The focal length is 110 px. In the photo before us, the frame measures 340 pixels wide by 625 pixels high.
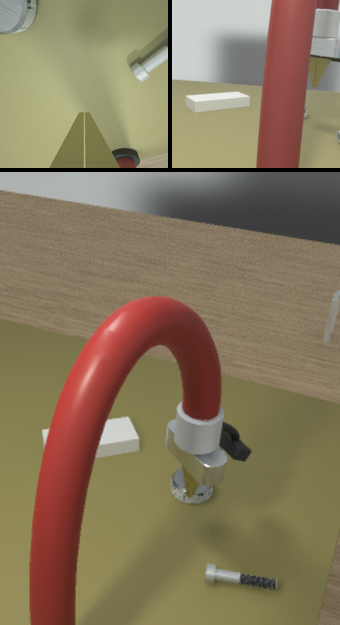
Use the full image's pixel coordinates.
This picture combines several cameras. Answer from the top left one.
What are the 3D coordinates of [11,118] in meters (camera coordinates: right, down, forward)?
(-0.183, 0.087, 0.288)

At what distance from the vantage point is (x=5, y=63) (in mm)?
210

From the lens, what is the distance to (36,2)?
0.155 meters

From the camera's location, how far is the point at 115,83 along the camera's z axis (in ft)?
0.720

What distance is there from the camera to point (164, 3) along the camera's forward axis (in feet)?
0.498

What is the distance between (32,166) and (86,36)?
1.607ft

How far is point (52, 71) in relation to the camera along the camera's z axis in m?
0.213

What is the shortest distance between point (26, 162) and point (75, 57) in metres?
0.434

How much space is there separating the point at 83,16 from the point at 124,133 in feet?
0.934

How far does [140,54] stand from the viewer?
18.8cm

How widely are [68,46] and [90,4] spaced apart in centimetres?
6.6

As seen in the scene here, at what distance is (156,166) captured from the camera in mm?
1741

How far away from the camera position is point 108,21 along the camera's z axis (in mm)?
166

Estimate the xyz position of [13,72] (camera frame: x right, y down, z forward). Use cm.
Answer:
(-13.8, -2.2, 21.9)
